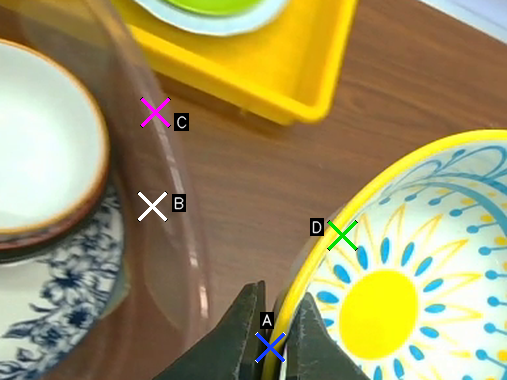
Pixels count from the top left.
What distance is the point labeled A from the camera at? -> Estimated at 0.107 m.
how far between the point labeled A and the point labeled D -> That's roughly 0.054 m.
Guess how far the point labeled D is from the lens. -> 0.152 m.
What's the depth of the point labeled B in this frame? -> Its depth is about 0.337 m.
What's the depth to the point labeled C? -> It's roughly 0.293 m from the lens.
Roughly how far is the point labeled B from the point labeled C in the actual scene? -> It comes to 0.070 m.
